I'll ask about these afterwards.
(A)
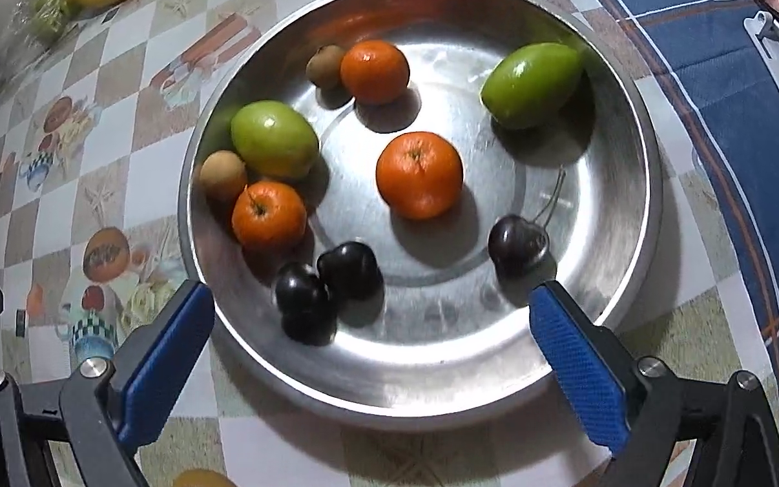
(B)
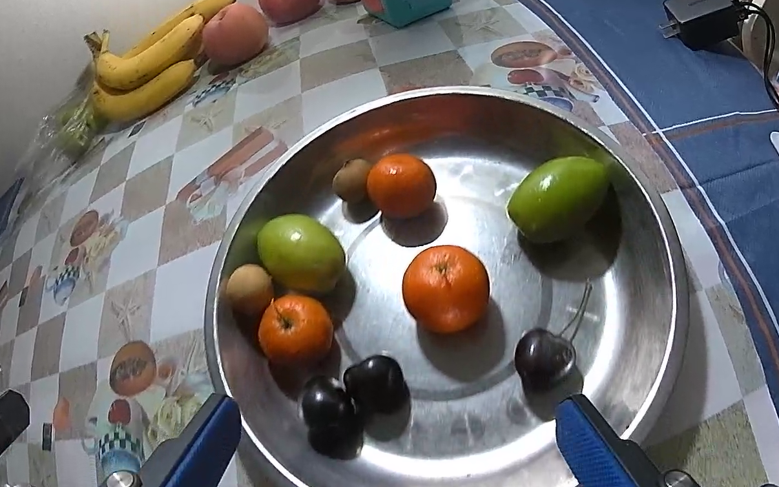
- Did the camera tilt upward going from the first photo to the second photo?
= yes
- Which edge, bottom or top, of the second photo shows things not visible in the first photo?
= top
